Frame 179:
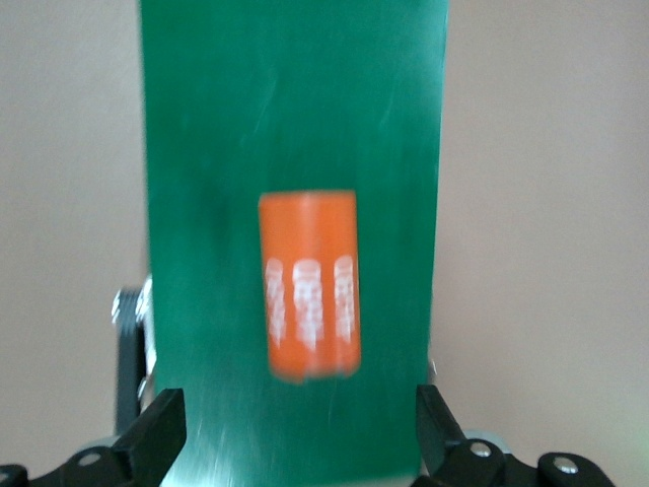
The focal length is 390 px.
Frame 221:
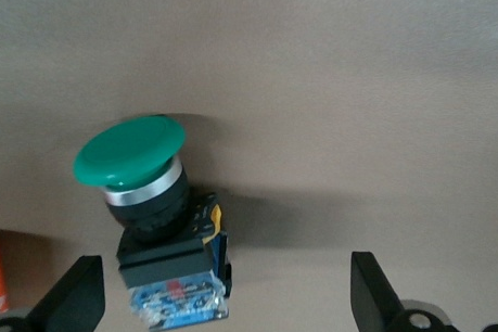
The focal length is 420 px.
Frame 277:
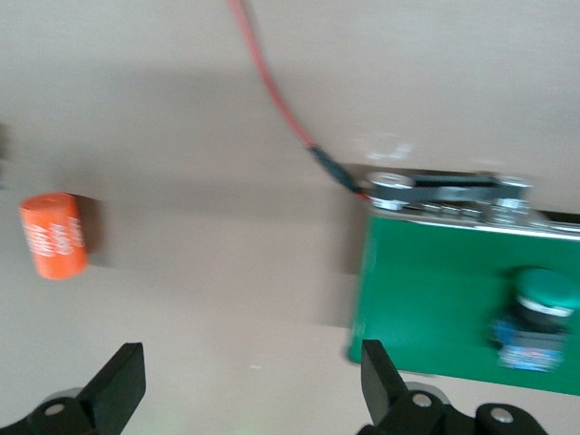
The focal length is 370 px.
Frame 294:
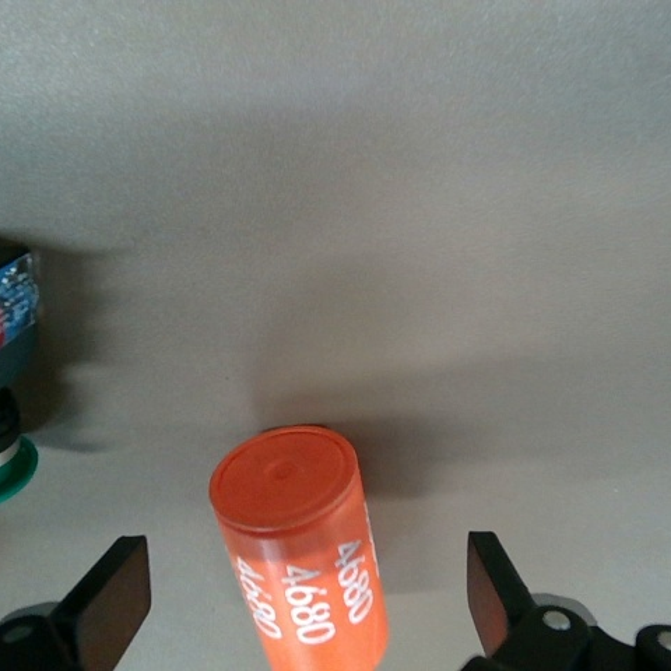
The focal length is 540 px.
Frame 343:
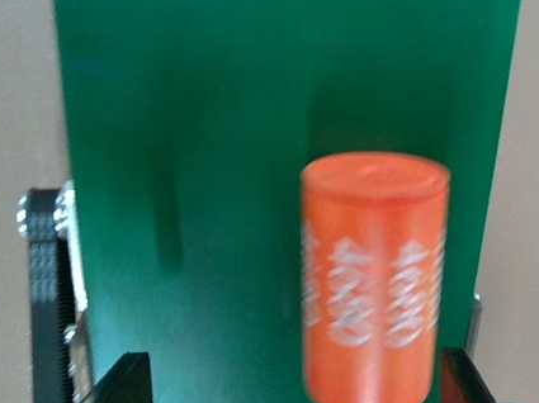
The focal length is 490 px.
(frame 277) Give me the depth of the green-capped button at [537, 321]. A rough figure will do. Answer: About 11 inches.
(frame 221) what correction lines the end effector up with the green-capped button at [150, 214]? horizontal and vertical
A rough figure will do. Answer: 1 inch left and 1 inch up.
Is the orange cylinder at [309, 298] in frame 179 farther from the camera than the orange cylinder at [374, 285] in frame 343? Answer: Yep.
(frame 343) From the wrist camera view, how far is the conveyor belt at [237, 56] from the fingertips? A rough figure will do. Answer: About 4 inches.
